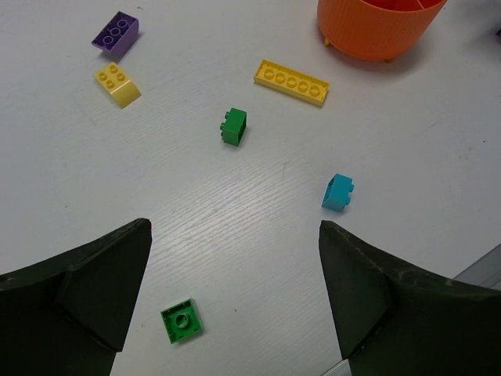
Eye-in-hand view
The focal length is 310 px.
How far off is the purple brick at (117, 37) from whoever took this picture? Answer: It's roughly 409 millimeters from the lens.
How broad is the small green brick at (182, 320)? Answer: About 33 millimeters.
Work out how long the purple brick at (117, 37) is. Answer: Estimated 61 millimeters.
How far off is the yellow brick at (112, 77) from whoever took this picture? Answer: 388 millimeters or so.
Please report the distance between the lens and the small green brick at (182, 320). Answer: Roughly 306 millimeters from the viewpoint.
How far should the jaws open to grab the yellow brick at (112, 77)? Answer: 32 millimeters wide.
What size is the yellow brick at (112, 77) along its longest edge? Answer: Approximately 56 millimeters.
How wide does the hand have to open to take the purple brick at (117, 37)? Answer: Probably around 40 millimeters.
